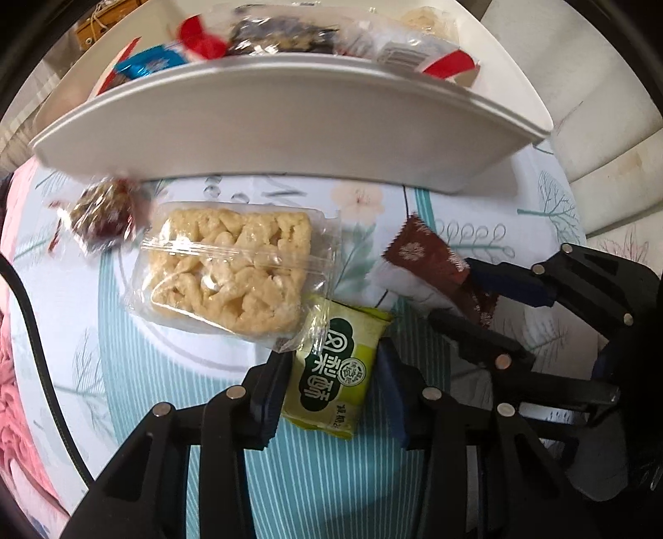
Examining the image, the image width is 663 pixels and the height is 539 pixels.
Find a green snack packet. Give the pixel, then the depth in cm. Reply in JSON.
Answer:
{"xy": [335, 365], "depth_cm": 10.6}

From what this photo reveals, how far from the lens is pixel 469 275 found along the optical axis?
11.6cm

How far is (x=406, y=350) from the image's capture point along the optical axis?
13.6 cm

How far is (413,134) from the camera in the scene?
95mm

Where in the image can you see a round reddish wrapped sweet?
[103,216]

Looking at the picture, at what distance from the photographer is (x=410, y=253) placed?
0.111m

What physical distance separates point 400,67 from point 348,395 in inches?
5.13

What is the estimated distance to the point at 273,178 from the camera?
14.4cm

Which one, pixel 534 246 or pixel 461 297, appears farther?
pixel 534 246

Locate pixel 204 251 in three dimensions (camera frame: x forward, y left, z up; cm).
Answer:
(9.8, 5.3, 1.3)

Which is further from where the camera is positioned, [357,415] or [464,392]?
[464,392]

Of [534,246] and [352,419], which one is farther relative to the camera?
[534,246]

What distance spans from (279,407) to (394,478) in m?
0.105

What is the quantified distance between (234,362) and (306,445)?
6.1 cm

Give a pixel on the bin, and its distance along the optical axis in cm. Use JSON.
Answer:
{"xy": [289, 125], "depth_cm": 9.3}

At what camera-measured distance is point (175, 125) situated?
8.3 centimetres

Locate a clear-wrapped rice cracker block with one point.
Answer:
(231,274)

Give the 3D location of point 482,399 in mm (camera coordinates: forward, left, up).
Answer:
(135, -101, -79)

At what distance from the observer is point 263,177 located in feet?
0.470

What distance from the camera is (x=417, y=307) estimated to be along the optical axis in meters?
0.122

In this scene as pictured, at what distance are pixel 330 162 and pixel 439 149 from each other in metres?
0.057
